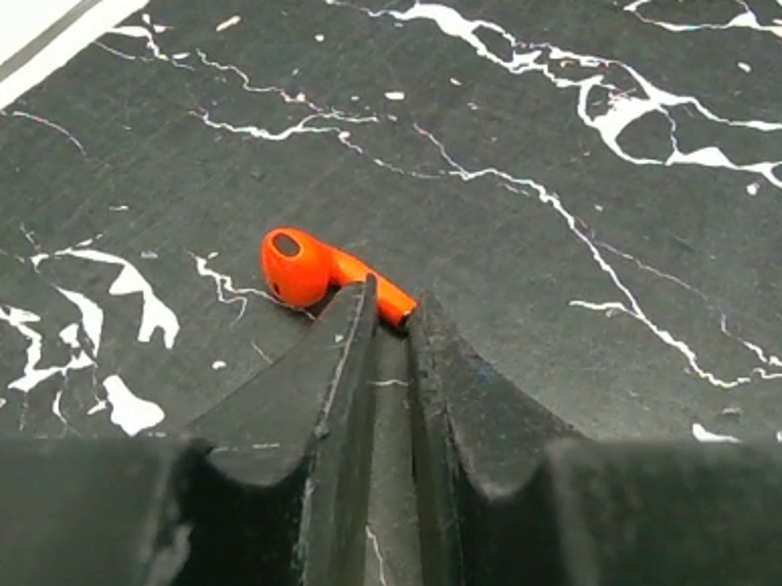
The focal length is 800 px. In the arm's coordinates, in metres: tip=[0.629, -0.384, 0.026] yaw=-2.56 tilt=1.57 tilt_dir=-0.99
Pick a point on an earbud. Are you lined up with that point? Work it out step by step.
Earbud: at (300, 265)
Going straight down, the gripper lands at: (391, 327)
Offset right in the image ≈ -0.016 m
Offset up in the image ≈ 0.007 m
Image right, in the arm's axes = (cos(yaw), sin(yaw)) = (cos(-2.56), sin(-2.56)) = (-0.836, -0.549)
Image up, in the arm's axes = (-sin(yaw), cos(yaw)) = (0.549, -0.836)
Move = offset right × image right + offset up × image up = -0.016 × (-0.836, -0.549) + 0.007 × (0.549, -0.836) = (0.017, 0.003) m
New position = tip + move = (0.629, -0.384) + (0.017, 0.003) = (0.646, -0.381) m
Length of the move = √(0.017² + 0.003²) = 0.017 m
Lined up (within 0.02 m)? 0.017 < 0.02, so yes
